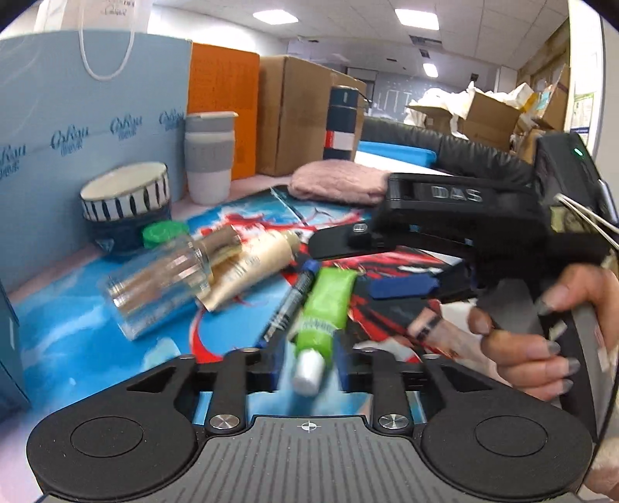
**Question:** Along the viewing direction, how far away is pixel <264, 317>?
1) 0.13m
2) 0.23m
3) 0.40m
**Answer:** 2)

**Question:** What depth would a depth sensor at the camera report for pixel <424, 119>?
1) 1.72m
2) 3.48m
**Answer:** 1)

**Question:** Tell me the distance between the camera and pixel <482, 53>.
1) 5.55m
2) 3.27m
**Answer:** 2)

**Question:** Any idea how far pixel <477, 343> is from pixel <269, 24>?
1) 27.98m
2) 9.90m
3) 5.89m
4) 16.65m
**Answer:** 3)

**Question:** Estimate depth: pixel <474, 106>.
1) 2.04m
2) 3.11m
3) 1.34m
4) 0.88m
**Answer:** 3)

**Question:** Which would the camera see as farther away: pixel <269, 24> or pixel <227, 417>?
1) pixel <227, 417>
2) pixel <269, 24>
**Answer:** 2)

**Question:** If I'm looking through this camera, how far away is pixel <477, 343>?
1) 0.22m
2) 0.11m
**Answer:** 1)

**Question:** Pixel <424, 119> to pixel <482, 53>, how far?
1) 12.16m
2) 6.75m
3) 3.74m
4) 2.08m
**Answer:** 3)

